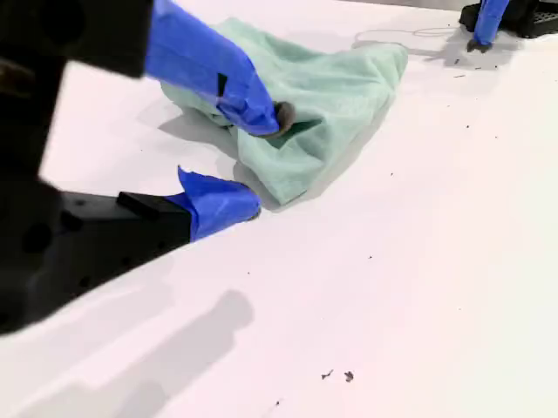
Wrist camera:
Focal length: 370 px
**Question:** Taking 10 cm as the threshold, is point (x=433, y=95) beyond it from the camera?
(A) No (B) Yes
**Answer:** (B) Yes

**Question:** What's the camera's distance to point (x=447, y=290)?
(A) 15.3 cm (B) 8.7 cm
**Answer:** (A) 15.3 cm

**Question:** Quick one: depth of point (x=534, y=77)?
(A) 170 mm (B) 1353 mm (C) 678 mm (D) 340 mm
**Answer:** (D) 340 mm

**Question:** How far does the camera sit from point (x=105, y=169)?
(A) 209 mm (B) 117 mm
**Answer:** (A) 209 mm

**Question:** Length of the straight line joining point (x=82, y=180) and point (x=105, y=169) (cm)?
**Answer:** 1.3 cm

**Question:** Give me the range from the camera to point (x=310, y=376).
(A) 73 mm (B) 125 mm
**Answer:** (B) 125 mm

